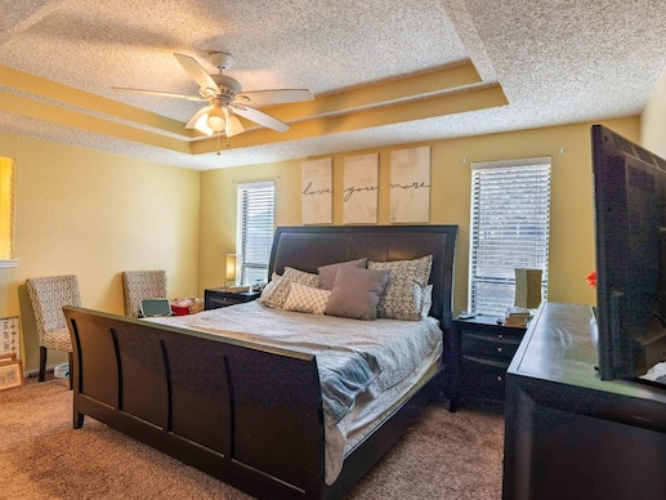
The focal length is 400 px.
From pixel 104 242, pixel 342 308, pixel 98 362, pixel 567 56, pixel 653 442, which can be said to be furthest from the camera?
pixel 104 242

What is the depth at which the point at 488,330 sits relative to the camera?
128 inches

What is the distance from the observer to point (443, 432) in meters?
2.97

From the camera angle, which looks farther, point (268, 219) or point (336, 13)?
point (268, 219)

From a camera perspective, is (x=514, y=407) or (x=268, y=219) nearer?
(x=514, y=407)

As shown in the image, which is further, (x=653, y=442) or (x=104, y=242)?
(x=104, y=242)

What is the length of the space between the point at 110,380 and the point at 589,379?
8.97ft

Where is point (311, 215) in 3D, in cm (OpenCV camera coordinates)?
(-27, -40, 466)

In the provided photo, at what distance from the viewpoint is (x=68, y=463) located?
7.72ft

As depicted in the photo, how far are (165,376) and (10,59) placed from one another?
102 inches

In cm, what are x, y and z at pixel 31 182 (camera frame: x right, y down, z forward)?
(-307, -69, 385)

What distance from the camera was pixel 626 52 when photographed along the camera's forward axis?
7.03 ft

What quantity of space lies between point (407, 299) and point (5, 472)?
296 cm

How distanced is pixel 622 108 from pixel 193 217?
4.92 metres

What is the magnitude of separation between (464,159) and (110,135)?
138 inches

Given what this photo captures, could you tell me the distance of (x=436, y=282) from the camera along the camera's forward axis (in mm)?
3744

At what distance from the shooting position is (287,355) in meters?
1.79

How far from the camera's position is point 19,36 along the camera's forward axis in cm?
242

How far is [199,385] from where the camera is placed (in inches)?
84.7

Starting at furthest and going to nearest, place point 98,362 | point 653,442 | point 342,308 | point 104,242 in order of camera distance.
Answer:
1. point 104,242
2. point 342,308
3. point 98,362
4. point 653,442

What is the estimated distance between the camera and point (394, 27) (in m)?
2.38

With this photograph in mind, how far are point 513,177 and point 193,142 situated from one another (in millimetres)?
3530

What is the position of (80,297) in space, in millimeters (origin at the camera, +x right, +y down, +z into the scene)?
(-2803, 521, 4236)
